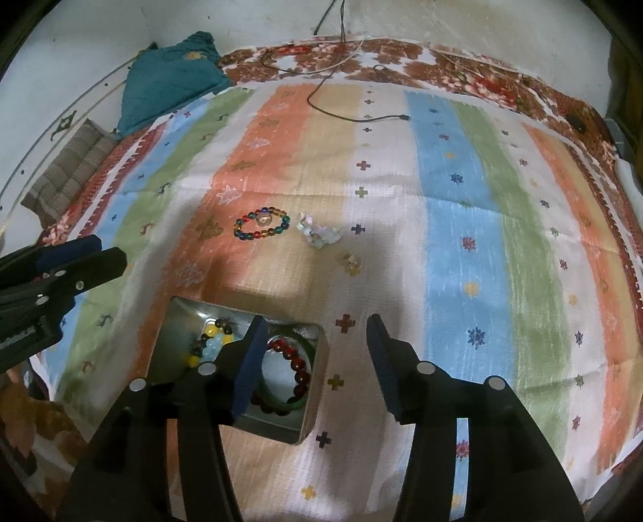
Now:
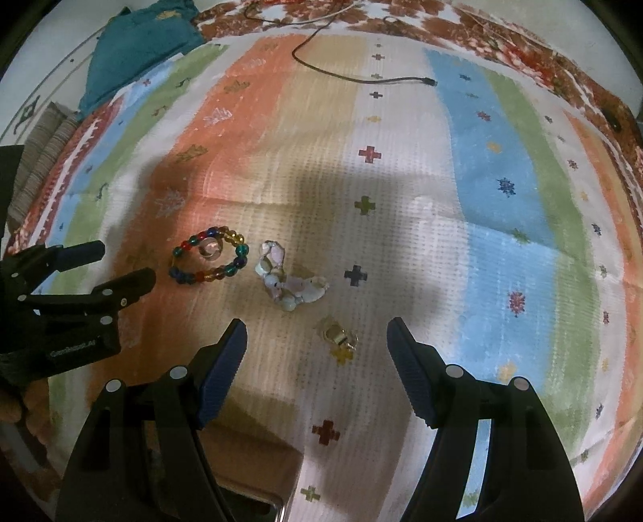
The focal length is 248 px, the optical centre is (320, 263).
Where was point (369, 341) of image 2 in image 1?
[369, 262]
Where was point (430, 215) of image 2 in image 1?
[401, 194]
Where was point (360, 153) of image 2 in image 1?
[357, 165]
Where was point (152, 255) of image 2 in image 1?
[217, 226]
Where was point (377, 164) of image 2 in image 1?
[368, 170]
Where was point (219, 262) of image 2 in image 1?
[270, 226]
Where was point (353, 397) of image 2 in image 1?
[362, 296]
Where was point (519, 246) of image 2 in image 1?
[465, 209]
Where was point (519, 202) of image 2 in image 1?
[468, 186]
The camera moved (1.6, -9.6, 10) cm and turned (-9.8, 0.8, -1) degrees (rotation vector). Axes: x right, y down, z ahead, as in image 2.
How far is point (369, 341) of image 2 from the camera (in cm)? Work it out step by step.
Same point in image 1: (369, 262)
Lens distortion: small
Without the rotation = (369, 262) rotated by (9.8, -0.8, 1) degrees = (367, 220)
Parallax in y = 220 − 341 = -121 px
Pixels from centre = 220 − 263 = -43 px
Depth = (focal length × move down − pixels from centre × move ahead) / parallax = (248 × (-9.6) − (-43) × 10) / (-121) = (-2380.8 − (-430)) / (-121) = -1950.8 / (-121) = 16.1 cm
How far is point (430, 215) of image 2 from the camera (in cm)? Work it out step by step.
Same point in image 1: (401, 194)
Lens distortion: too large to triangulate
Estimated depth ≈ 17.6 cm
